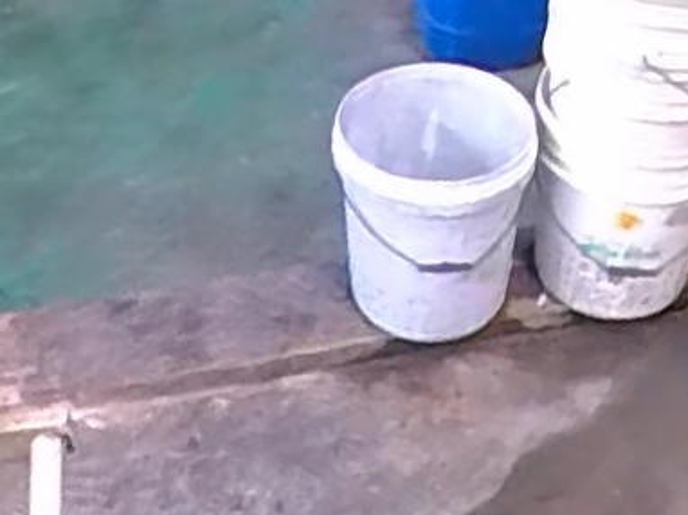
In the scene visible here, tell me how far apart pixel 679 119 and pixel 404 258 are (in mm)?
449

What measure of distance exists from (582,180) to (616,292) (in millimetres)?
236

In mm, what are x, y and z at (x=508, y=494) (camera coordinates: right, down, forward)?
(256, 367, 1666)

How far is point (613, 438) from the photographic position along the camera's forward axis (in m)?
1.724

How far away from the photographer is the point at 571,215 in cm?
171.3

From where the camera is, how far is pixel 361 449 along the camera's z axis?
1724 millimetres

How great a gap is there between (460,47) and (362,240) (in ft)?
3.687

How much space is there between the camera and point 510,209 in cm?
160.9

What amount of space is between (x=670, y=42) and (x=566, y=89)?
0.640 feet

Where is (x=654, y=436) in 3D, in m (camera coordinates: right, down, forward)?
(0.499, 0.288, 1.720)

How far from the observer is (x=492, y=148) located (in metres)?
1.723

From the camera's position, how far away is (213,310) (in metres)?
1.870

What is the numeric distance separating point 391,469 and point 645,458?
0.403m

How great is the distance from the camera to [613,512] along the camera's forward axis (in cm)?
162.5

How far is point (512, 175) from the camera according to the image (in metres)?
1.596

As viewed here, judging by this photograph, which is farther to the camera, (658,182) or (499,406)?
(499,406)

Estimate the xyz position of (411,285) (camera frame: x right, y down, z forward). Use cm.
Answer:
(10.6, 4.4, 171.0)

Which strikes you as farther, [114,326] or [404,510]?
[114,326]

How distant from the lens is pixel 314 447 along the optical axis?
66.59 inches

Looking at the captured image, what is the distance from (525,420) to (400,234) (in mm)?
390
